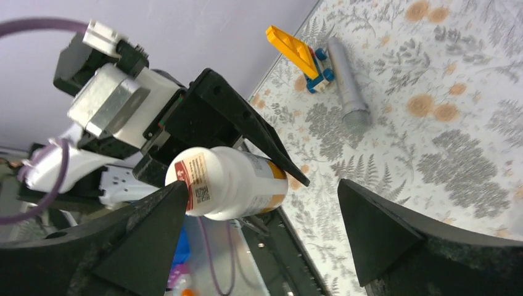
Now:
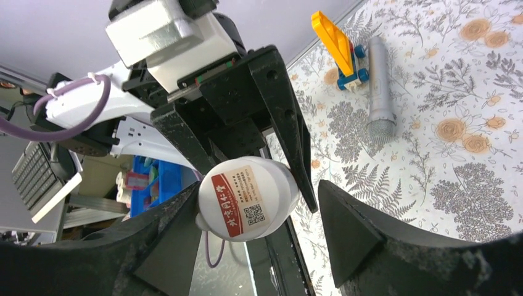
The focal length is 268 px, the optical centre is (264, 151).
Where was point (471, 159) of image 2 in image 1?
[445, 127]
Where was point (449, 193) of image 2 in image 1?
[434, 164]
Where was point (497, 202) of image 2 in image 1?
[480, 162]
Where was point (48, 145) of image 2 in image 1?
[40, 211]
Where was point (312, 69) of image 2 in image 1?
[282, 81]
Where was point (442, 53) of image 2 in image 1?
[394, 38]
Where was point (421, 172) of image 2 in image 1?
[404, 151]
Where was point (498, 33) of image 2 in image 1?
[438, 9]
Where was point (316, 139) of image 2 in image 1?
[300, 144]
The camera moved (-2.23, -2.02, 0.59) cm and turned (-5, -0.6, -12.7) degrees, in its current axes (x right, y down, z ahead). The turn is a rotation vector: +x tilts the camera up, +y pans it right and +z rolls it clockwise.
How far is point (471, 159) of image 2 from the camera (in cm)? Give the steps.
Same point in image 1: (445, 127)
Lens distortion: small
With the camera's turn undone = (445, 127) rotated by (5, 0.6, 12.7) degrees = (453, 145)
Shift in x = 453 − 471 = -18 px
Pixels from centre = 453 − 264 = 189 px
Depth = (focal length × move right − pixels from centre × move ahead) / shift = (268 × (-2.23) − 189 × 0.59) / (-18) = (-597.64 − 111.51) / (-18) = -709.15 / (-18) = 39.4 cm
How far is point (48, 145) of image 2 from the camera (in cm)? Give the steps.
Same point in image 1: (40, 211)
Lens distortion: small
With the camera's turn undone = (40, 211) rotated by (5, 0.6, 12.7) degrees = (41, 137)
Shift in y = 137 − 145 = -8 px, too small to triangulate
Depth ≈ 69.9 cm
